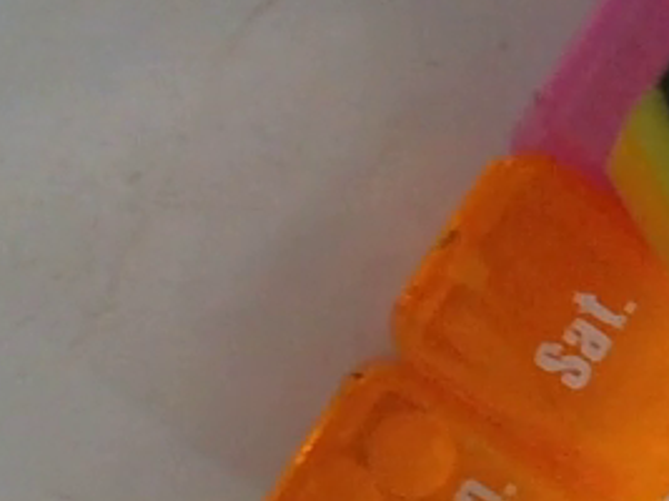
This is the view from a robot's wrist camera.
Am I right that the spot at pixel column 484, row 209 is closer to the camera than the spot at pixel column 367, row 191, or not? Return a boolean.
true
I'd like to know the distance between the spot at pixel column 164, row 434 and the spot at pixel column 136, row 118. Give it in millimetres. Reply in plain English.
Around 41 millimeters.
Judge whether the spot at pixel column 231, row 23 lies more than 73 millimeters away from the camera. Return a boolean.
true
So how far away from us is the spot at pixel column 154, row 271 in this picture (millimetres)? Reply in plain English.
Somewhere near 131 millimeters.
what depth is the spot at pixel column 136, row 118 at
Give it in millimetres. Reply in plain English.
Roughly 132 millimeters from the viewpoint.
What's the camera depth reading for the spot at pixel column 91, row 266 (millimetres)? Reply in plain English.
Looks like 131 millimeters.
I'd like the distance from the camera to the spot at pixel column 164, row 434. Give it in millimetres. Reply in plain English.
That's 130 millimeters.
